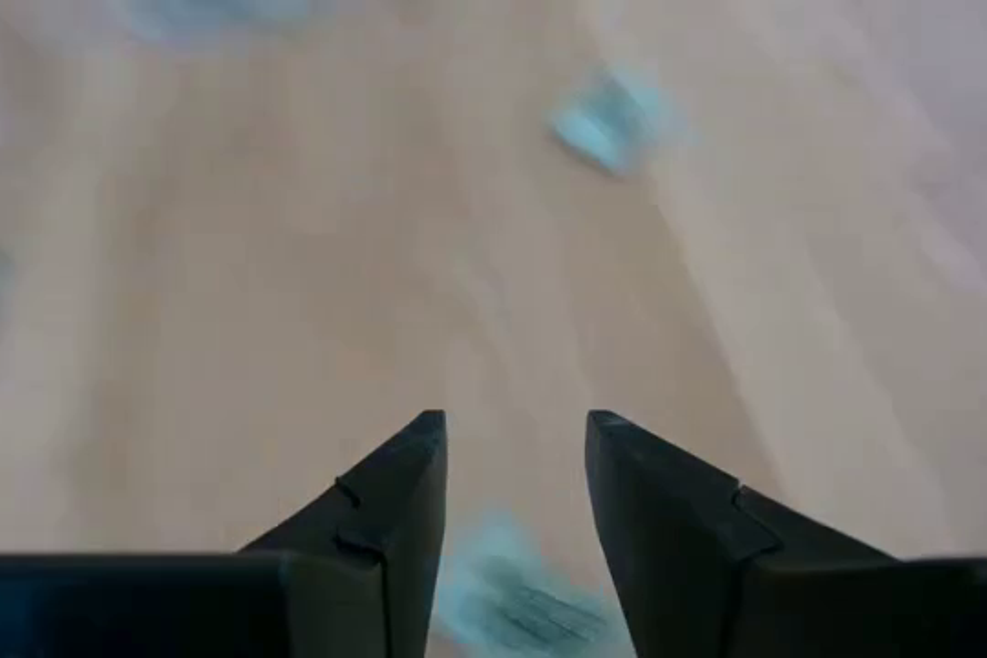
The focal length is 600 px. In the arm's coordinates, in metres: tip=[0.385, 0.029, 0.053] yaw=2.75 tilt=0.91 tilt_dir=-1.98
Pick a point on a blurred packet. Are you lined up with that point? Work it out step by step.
Blurred packet: pixel (510, 596)
Where the gripper would land if lowered straight down: (493, 519)
Offset right in the image ~ 0.004 m
Offset up in the image ~ -0.019 m
Image right, in the arm's axes = (cos(yaw), sin(yaw)) = (cos(2.75), sin(2.75)) = (-0.924, 0.382)
Image up, in the arm's axes = (-sin(yaw), cos(yaw)) = (-0.382, -0.924)
Move = offset right * image right + offset up * image up = 0.004 * (-0.924, 0.382) + (-0.019) * (-0.382, -0.924) = (0.004, 0.019) m
Target = tip + move = (0.385, 0.029) + (0.004, 0.019) = (0.389, 0.048) m
Distance to move = sqrt(0.004**2 + 0.019**2) = 0.019 m
Lined up (within 0.02 m)? 0.019 < 0.02, so yes
